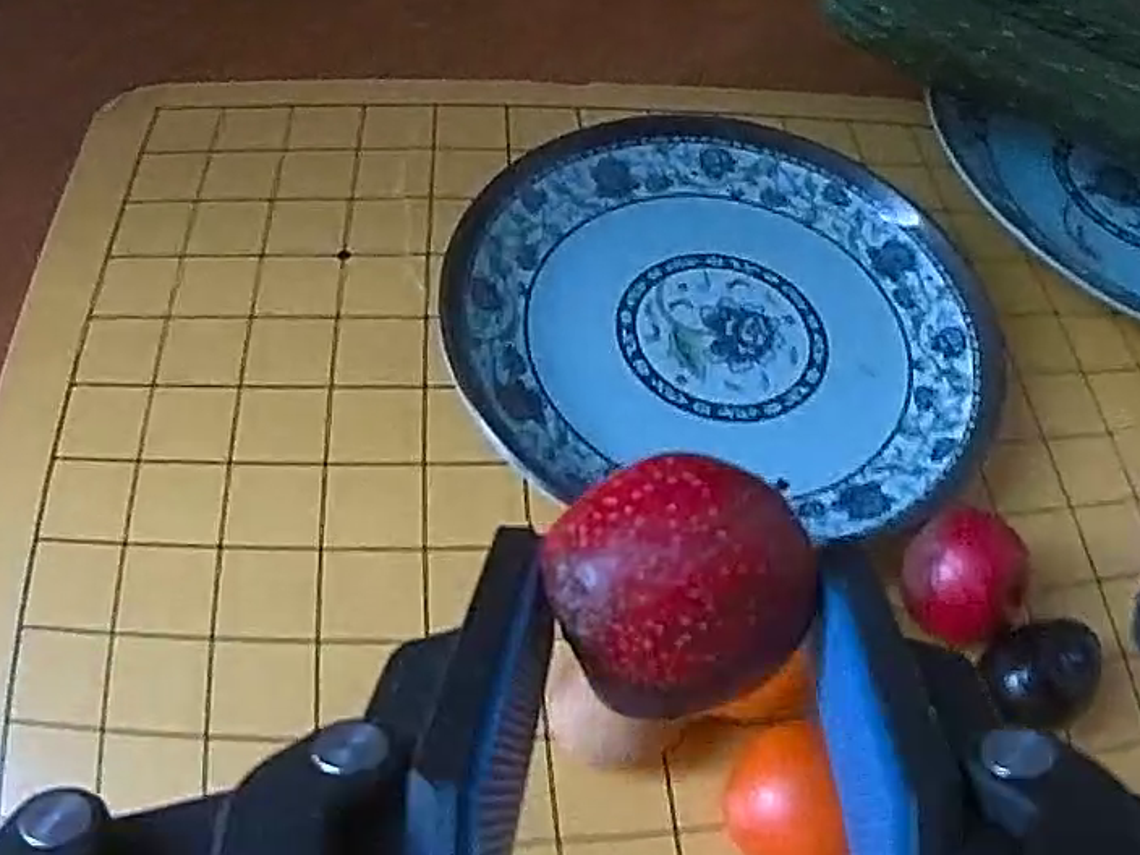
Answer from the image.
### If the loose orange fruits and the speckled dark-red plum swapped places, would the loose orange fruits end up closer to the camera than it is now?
Yes

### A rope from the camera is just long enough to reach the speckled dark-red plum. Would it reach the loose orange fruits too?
No

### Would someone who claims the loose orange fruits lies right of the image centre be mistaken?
No

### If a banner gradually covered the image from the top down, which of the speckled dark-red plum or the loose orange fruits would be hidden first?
The speckled dark-red plum

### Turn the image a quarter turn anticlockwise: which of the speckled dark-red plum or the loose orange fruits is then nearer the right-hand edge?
The loose orange fruits

